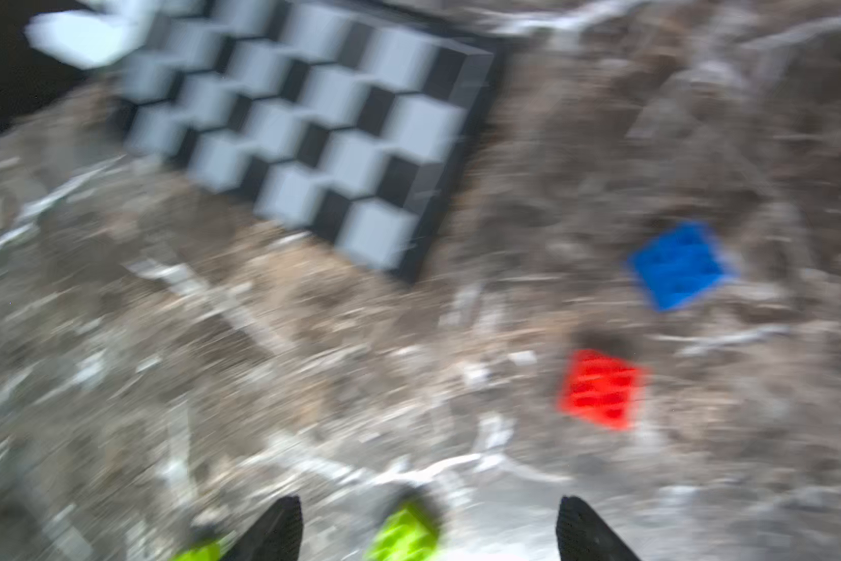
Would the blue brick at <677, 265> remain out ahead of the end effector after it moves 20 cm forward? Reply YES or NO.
NO.
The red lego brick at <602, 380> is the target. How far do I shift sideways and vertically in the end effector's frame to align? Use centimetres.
Right 9.0 cm / down 2.0 cm.
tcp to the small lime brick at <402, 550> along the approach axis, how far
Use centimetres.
Approx. 5.6 cm.
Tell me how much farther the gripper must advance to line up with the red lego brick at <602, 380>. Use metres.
Approx. 0.082 m.
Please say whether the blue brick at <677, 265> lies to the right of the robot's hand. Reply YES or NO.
YES.
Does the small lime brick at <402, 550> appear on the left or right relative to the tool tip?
Left.
